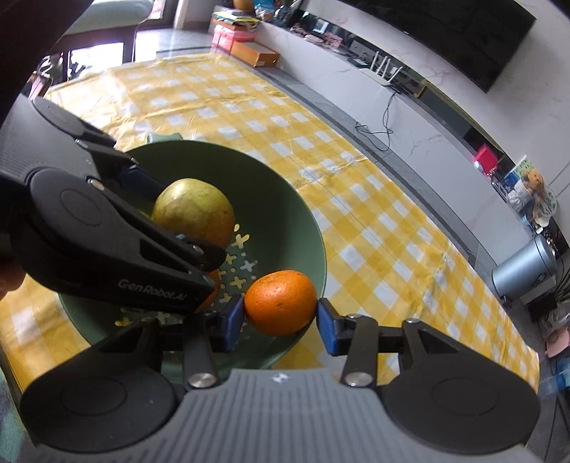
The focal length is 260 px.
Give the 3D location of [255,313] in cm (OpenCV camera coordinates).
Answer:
(-1.3, 3.8, 13.4)

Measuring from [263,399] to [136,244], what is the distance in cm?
6.5

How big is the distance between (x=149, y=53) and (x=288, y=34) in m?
1.012

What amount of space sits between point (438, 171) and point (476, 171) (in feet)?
0.812

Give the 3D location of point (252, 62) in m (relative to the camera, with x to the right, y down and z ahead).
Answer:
(-0.199, -1.255, 1.588)

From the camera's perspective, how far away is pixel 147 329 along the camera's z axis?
0.268 ft

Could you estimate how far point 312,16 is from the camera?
61.59 inches

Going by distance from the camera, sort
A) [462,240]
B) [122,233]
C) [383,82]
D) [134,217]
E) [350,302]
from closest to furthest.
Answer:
1. [122,233]
2. [134,217]
3. [350,302]
4. [462,240]
5. [383,82]

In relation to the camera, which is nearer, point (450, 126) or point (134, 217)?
point (134, 217)

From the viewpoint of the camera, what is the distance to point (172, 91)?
400 millimetres

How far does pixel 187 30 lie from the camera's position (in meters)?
1.865

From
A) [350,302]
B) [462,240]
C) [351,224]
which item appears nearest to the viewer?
[350,302]

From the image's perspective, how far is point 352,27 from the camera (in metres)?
1.409

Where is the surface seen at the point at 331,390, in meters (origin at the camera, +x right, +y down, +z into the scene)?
(0.011, 0.033, 0.051)

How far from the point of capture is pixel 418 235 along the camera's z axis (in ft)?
1.304

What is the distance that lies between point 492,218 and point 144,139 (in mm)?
1705

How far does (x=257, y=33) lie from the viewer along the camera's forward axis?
5.381 ft

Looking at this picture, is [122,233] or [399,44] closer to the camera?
[122,233]

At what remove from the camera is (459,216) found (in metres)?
1.366

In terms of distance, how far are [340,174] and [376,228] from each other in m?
0.107

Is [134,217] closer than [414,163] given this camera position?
Yes

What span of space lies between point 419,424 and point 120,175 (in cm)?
19.3

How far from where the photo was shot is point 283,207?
234 mm
